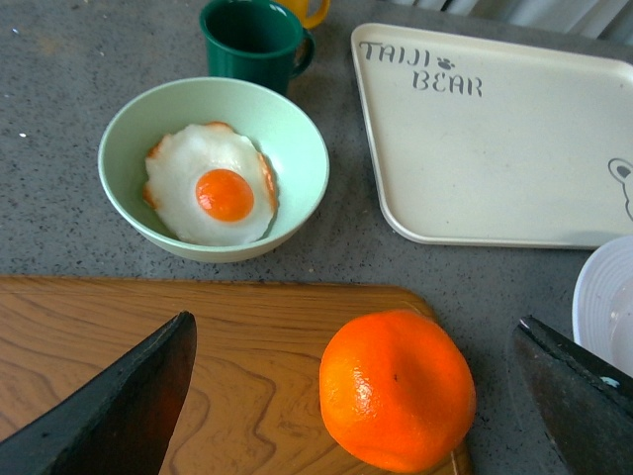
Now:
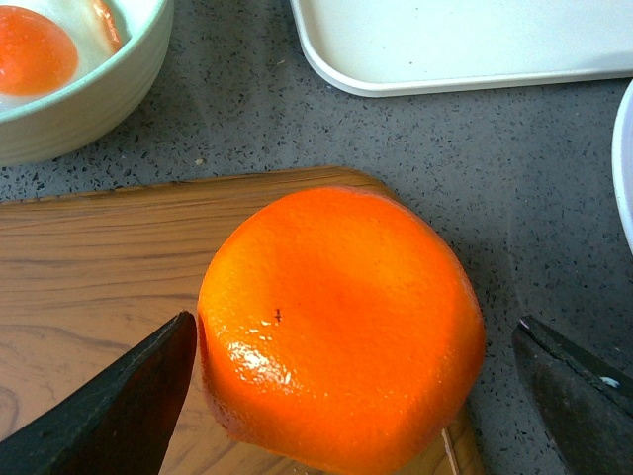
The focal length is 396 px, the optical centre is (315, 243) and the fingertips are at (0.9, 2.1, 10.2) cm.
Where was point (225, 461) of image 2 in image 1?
[322, 460]
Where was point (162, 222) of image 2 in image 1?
[294, 307]
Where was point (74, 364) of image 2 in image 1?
[240, 386]
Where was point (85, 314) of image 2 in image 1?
[248, 356]
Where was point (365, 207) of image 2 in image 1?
[430, 328]
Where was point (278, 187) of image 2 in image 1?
[363, 295]
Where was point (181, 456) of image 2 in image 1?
[297, 453]
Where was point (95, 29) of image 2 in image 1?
[261, 181]
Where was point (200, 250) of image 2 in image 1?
[315, 328]
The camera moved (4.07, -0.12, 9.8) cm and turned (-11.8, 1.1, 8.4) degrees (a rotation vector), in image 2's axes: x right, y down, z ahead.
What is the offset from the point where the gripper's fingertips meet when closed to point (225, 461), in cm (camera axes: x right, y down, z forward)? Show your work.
Match in image 1: (322, 460)
Lens distortion: small
With the camera's turn undone = (322, 460) rotated by (11.8, -1.1, -8.4) degrees = (337, 361)
Shift in x = 337 - 225 = 112 px
Pixels from centre = 337 - 315 = 22 px
Depth = (focal length * move right - pixels from centre * move ahead) / shift = (396 * 4.07 - 22 * 9.8) / 112 = (1611.72 - 215.6) / 112 = 1396.12 / 112 = 12.5 cm
Right of the camera = (x - centre x) * depth / focal length = (225 - 315) * 12.5 / 396 = -2.8 cm
Down from the camera = (y - centre y) * depth / focal length = (461 - 243) * 12.5 / 396 = 6.9 cm
From the fingertips = (right, down, depth) - fingertips = (-2.8, 6.9, 12.5) - (0.9, 2.1, 10.2) = (-3.7, 4.8, 2.3) cm
Would the fingertips close on that exact spot? no
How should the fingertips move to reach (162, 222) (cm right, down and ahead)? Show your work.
Match in image 1: (294, 307)
Lens distortion: small
With the camera's turn undone = (294, 307) rotated by (11.8, -1.1, -8.4) degrees = (290, 228)
Shift in x = 290 - 162 = 128 px
Pixels from centre = 290 - 315 = -25 px
Depth = (focal length * move right - pixels from centre * move ahead) / shift = (396 * 4.07 - (-25) * 9.8) / 128 = (1611.72 - (-245)) / 128 = 1856.72 / 128 = 14.5 cm
Right of the camera = (x - centre x) * depth / focal length = (162 - 315) * 14.5 / 396 = -5.6 cm
Down from the camera = (y - centre y) * depth / focal length = (222 - 243) * 14.5 / 396 = -0.8 cm
From the fingertips = (right, down, depth) - fingertips = (-5.6, -0.8, 14.5) - (0.9, 2.1, 10.2) = (-6.5, -2.9, 4.3) cm
Would the fingertips close on that exact spot? no
